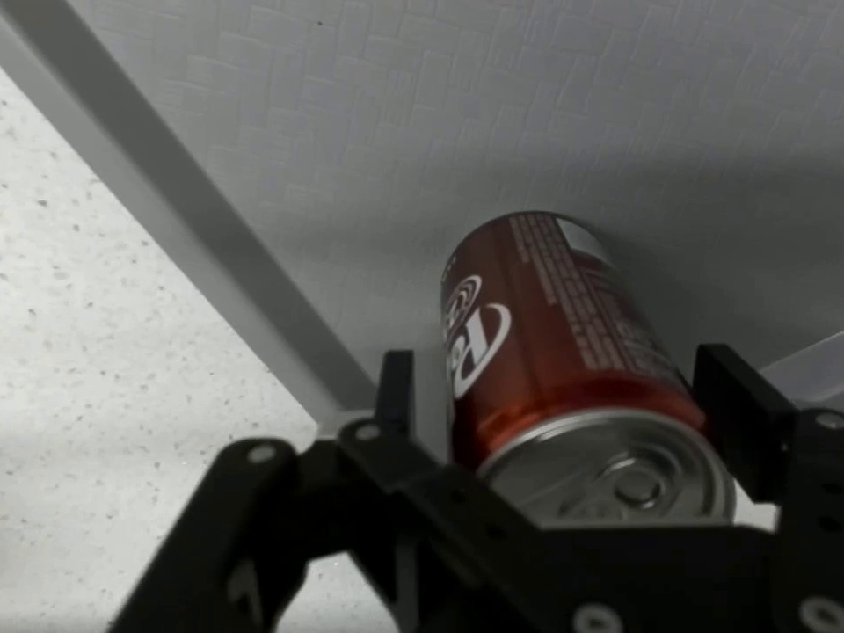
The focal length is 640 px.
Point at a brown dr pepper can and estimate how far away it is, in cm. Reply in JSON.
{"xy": [578, 420], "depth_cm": 12.9}
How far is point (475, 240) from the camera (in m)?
0.197
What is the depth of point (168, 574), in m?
0.086
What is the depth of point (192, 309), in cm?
21.9
